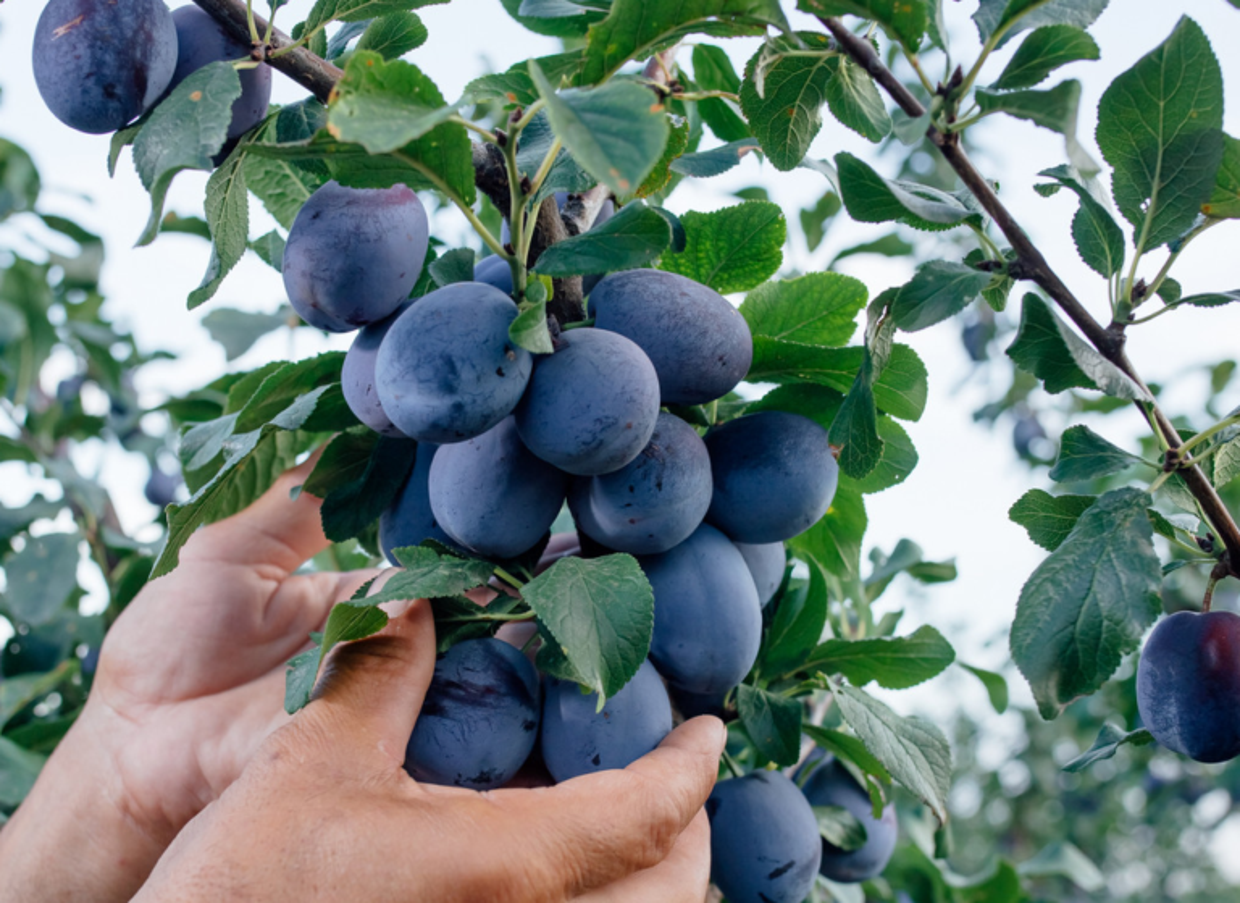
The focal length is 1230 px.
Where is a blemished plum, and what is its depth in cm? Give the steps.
Position in the image: (703, 613)
Endpoints: (696, 530), (711, 692)
Span in the image = √((711 − 696)² + (692 − 530)²) = 163 px
Physical span ≈ 4.6 cm
Depth = focal length × physical span / span in the image = 1230 × 4.6 / 163 = 34.7 cm
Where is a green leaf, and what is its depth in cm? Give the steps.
Position in the image: (1089, 601)
Endpoints: (1038, 709), (1140, 491)
Span in the image = √((1140 − 1038)² + (709 − 491)²) = 241 px
Physical span ≈ 6.0 cm
Depth = focal length × physical span / span in the image = 1230 × 6.0 / 241 = 30.6 cm
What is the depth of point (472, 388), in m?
0.298
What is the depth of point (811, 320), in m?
0.388
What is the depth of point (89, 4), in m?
0.311
